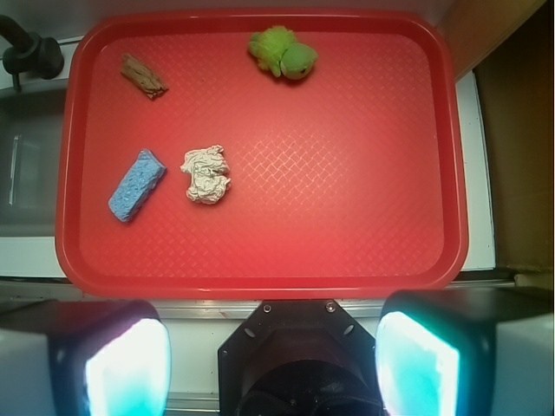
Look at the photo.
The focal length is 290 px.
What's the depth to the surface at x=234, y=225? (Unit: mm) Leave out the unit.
302
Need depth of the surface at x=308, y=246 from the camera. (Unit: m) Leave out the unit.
0.298
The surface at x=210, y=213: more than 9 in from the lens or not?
Yes.
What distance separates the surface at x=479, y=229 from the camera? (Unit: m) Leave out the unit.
0.303
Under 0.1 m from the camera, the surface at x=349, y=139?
No.
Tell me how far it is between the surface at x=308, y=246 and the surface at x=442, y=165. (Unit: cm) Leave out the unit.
17.2
